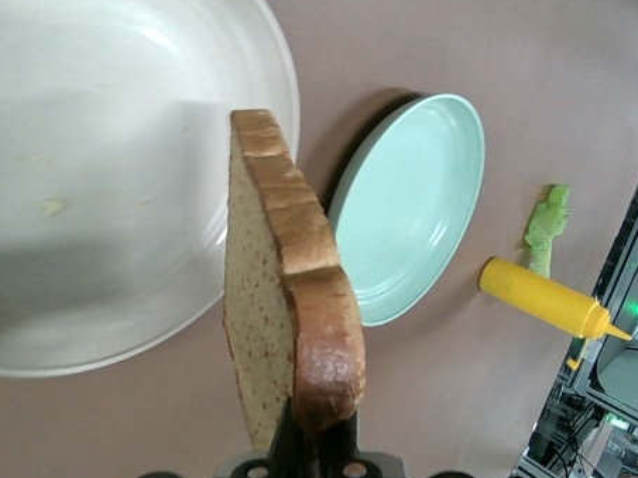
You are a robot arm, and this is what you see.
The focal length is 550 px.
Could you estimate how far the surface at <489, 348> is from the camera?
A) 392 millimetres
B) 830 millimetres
B)

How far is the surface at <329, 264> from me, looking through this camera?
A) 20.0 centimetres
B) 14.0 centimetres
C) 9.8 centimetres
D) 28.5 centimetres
B)

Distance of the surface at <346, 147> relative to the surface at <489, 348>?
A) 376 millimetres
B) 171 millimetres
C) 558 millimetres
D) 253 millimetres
C)

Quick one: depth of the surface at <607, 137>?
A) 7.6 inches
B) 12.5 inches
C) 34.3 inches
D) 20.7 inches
C)

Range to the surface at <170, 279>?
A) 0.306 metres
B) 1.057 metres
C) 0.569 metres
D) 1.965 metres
A)

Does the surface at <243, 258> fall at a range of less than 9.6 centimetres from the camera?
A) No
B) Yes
A)

